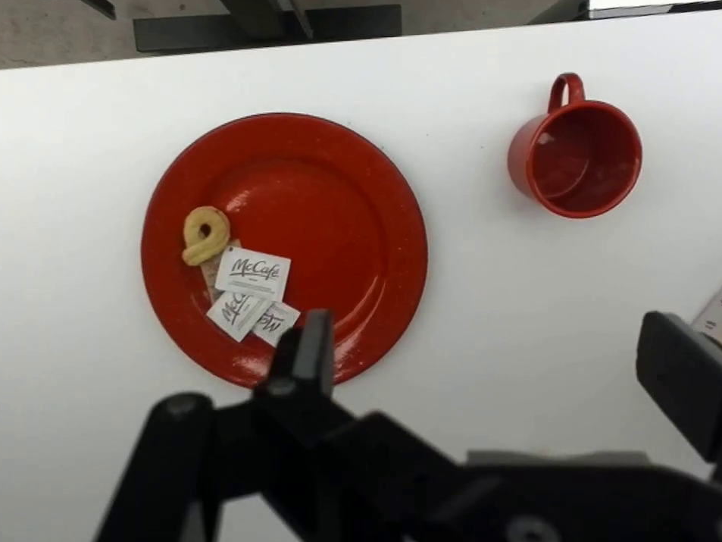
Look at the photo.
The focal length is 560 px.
**For this image, is the white counter at x=45, y=422 less than 0.8 m away from the camera?**
Yes.

**Is the surface at x=673, y=519 in front of the looped biscuit at x=200, y=250, as seen from the camera?**
Yes.

**What distance is the glossy red plate at x=348, y=226 from the camera at?**
0.519 m.

**depth of the surface at x=698, y=227**
0.519 m.

**How long would a straight line from the looped biscuit at x=200, y=250 to the white counter at x=45, y=422 be?**
0.247 m.

**How much distance lies between the surface at x=363, y=225 and the glossy red plate at x=348, y=226, point to point?**
0.014 m.

